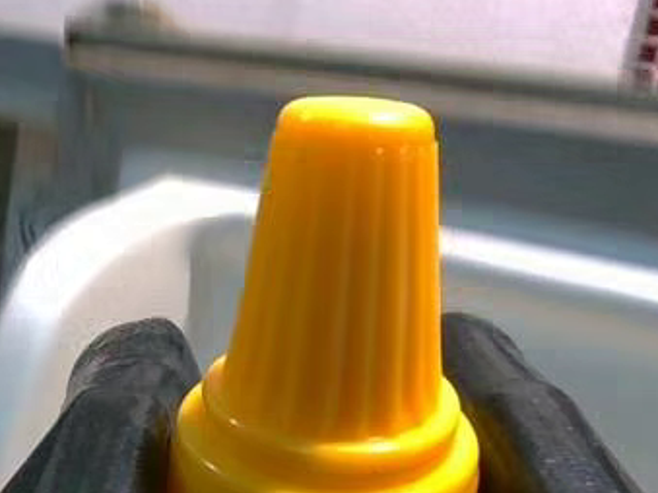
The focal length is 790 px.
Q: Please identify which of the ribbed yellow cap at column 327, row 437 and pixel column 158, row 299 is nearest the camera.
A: the ribbed yellow cap at column 327, row 437
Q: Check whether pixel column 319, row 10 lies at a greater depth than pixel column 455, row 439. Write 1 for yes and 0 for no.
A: 1
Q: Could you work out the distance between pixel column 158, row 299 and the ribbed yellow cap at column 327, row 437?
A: about 12.8cm
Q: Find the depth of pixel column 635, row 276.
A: about 18.0cm
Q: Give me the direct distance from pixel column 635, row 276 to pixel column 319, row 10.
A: about 48.4cm
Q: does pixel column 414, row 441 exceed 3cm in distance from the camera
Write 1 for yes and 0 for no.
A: 1
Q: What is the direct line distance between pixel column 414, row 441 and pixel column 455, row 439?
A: about 0.7cm
